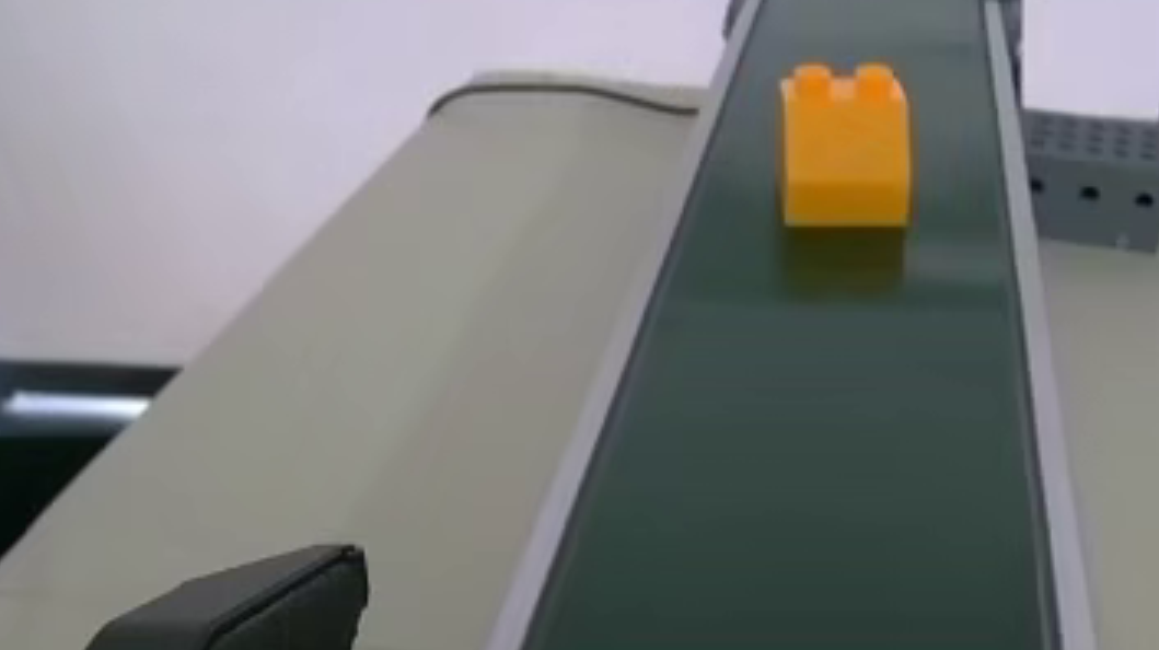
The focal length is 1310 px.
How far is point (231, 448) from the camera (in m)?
0.389
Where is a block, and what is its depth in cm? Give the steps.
Location: (848, 123)
Opposite edges: (847, 77), (847, 228)
Size in pixels = 228 - 77 = 151 px
True size: about 3.5 cm
Distance = focal length * true size / size in pixels = 1310 * 3.5 / 151 = 30.4 cm
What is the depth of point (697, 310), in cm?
27.9
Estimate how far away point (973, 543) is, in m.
0.211
